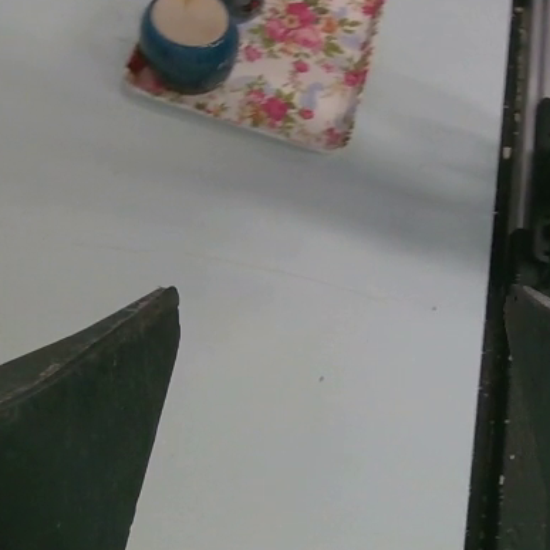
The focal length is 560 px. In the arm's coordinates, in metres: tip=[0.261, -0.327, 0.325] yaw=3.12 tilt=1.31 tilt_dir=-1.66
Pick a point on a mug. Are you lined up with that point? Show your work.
Mug: at (191, 37)
Spot straight below the gripper: (250, 417)
Error right in the picture ~ -0.073 m
Error up in the picture ~ 0.293 m
Picture right, in the arm's axes = (cos(yaw), sin(yaw)) = (cos(3.12), sin(3.12)) = (-1.000, 0.022)
Picture up, in the arm's axes = (-sin(yaw), cos(yaw)) = (-0.022, -1.000)
Move = error right * picture right + error up * picture up = -0.073 * (-1.000, 0.022) + 0.293 * (-0.022, -1.000) = (0.067, -0.295) m
Goal = tip + move = (0.261, -0.327) + (0.067, -0.295) = (0.328, -0.622) m
Distance to move = sqrt(0.067**2 + (-0.295)**2) = 0.303 m
Lined up (within 0.02 m)? 0.303 >= 0.02, so no
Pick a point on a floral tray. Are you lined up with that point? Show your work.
Floral tray: at (292, 90)
Spot straight below the gripper: (250, 417)
Error right in the picture ~ 0.019 m
Error up in the picture ~ 0.304 m
Picture right, in the arm's axes = (cos(yaw), sin(yaw)) = (cos(3.12), sin(3.12)) = (-1.000, 0.022)
Picture up, in the arm's axes = (-sin(yaw), cos(yaw)) = (-0.022, -1.000)
Move = error right * picture right + error up * picture up = 0.019 * (-1.000, 0.022) + 0.304 * (-0.022, -1.000) = (-0.026, -0.304) m
Goal = tip + move = (0.261, -0.327) + (-0.026, -0.304) = (0.235, -0.631) m
Distance to move = sqrt((-0.026)**2 + (-0.304)**2) = 0.305 m
Lined up (within 0.02 m)? 0.305 >= 0.02, so no
